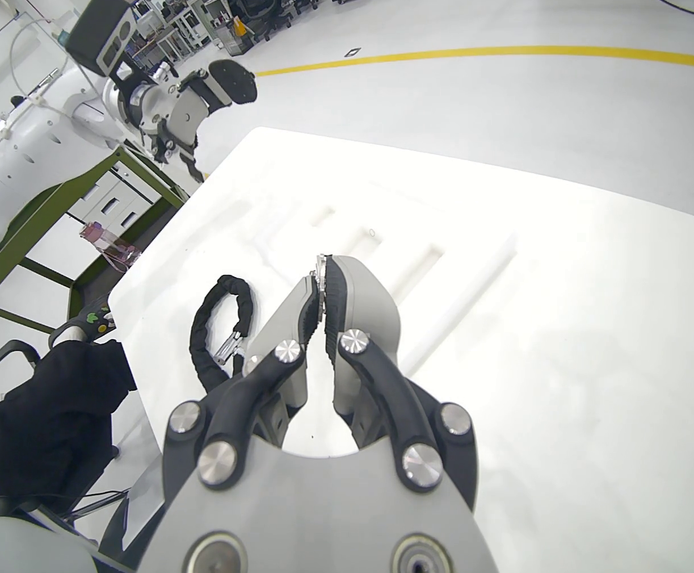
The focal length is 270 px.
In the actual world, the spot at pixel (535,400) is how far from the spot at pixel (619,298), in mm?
Close to 126 millimeters.
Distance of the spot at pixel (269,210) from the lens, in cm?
It's about 50.8 centimeters away.
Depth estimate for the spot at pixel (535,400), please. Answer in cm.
Looks like 24.5 centimeters.
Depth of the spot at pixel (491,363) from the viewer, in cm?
Looks like 27.0 centimeters.
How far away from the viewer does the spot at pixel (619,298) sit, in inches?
It's about 9.8 inches away.
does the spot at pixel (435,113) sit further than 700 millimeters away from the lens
Yes.
